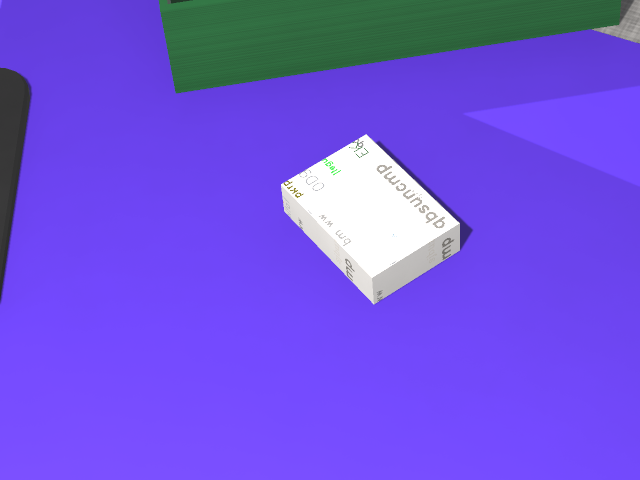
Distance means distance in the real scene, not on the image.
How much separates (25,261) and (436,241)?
0.255m

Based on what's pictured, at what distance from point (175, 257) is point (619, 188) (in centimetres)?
27.8

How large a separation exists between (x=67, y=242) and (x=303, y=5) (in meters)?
0.213

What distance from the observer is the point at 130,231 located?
110.5 centimetres

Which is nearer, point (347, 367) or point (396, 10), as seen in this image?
point (347, 367)

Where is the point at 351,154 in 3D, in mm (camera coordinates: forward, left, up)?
(1096, -19, 53)

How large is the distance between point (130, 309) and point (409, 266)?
16.9 centimetres

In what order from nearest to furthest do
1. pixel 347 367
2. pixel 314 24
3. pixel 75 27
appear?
pixel 347 367 < pixel 314 24 < pixel 75 27

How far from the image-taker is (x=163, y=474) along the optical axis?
0.992 metres

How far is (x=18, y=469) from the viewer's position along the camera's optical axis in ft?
3.282

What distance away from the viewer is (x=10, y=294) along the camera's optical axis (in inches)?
42.52

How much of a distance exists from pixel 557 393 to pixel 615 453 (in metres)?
0.050

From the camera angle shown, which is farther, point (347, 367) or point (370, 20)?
point (370, 20)

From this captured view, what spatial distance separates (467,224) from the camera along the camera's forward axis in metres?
1.090

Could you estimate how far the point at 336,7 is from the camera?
1139mm

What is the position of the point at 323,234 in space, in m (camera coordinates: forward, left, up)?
(1.067, -0.002, 0.003)

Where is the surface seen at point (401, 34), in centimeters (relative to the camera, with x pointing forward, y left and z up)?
(116.6, -5.4, 13.5)

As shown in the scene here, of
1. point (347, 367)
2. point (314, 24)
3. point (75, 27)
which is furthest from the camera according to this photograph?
point (75, 27)

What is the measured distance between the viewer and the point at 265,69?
117.2 cm

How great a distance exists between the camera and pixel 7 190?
112.0 cm

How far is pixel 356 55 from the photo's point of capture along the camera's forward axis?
3.854ft

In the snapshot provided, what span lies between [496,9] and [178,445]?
0.367 meters
